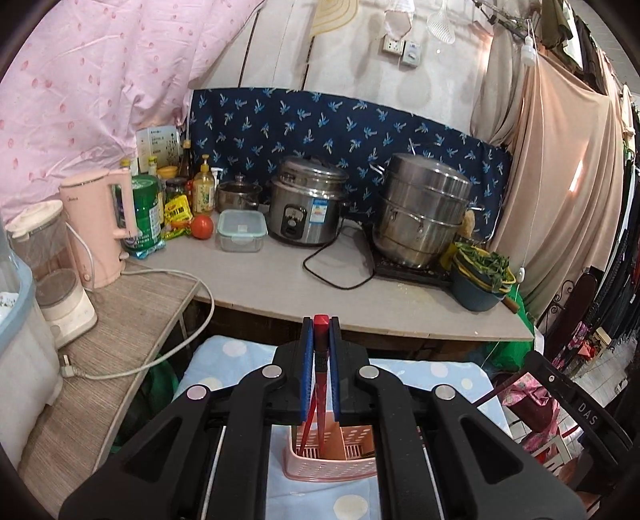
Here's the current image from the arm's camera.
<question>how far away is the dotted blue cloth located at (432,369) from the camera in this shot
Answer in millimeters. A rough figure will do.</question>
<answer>Approximately 475 mm.</answer>
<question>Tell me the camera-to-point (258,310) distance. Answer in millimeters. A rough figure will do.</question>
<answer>Approximately 511 mm.</answer>
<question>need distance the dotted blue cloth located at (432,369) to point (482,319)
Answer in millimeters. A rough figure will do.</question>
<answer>Approximately 306 mm.</answer>
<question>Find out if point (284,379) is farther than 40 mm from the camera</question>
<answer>Yes.</answer>
